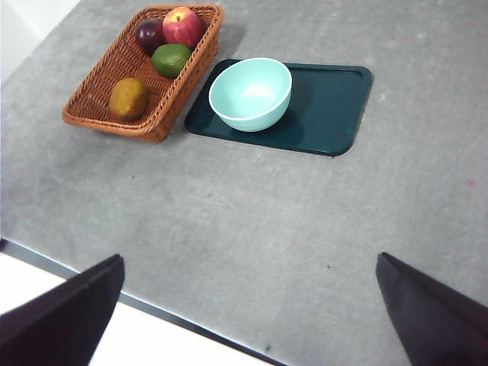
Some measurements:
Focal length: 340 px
Estimate the distance between the camera and the green fruit near (170, 58). [m]
Answer:
about 0.570 meters
Estimate the distance between the camera and the golden oval fruit near (128, 98). [m]
Answer:
about 0.550 meters
Estimate the distance between the camera and the plate near (335, 106). [m]
Answer:
about 0.497 meters
Estimate the distance between the camera and the red apple near (183, 25). [m]
Answer:
about 0.580 meters
Estimate the distance between the camera and the dark purple fruit near (150, 34). [m]
Answer:
about 0.607 meters
Estimate the distance between the camera and the mint-green bowl near (252, 92). [m]
Answer:
about 0.531 meters
